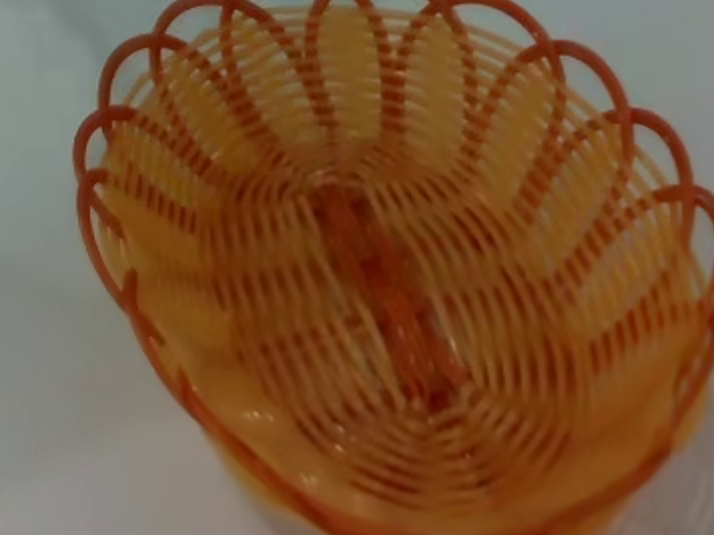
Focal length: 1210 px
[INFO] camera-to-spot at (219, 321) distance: 29.6 centimetres.
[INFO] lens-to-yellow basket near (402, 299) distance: 30.2 centimetres.
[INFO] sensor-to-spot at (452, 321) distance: 29.9 centimetres.
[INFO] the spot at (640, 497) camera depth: 29.5 centimetres.
